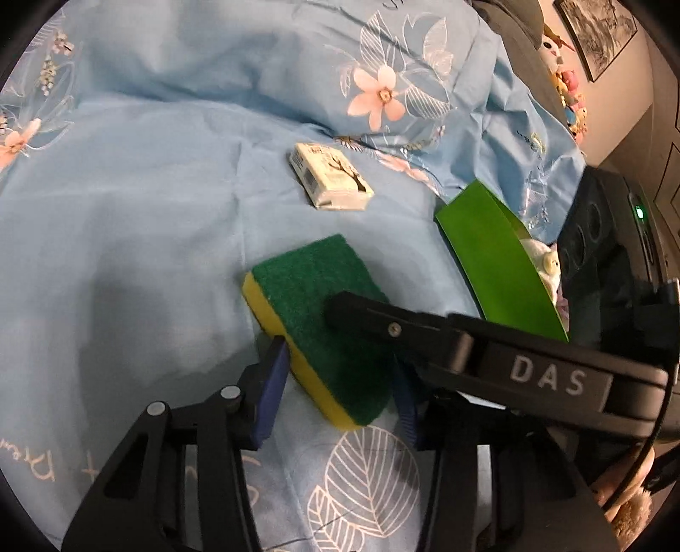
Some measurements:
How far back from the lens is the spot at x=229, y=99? Approximately 23.4 cm.
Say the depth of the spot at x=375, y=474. Approximately 11.0 cm.
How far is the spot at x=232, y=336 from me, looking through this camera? Approximately 12.2 cm.
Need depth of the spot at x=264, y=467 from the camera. Approximately 9.2 cm.
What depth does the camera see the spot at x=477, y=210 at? Approximately 24.6 cm.
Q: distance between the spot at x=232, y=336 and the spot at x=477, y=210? Approximately 25.8 cm.
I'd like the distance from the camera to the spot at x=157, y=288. Approximately 11.4 cm.
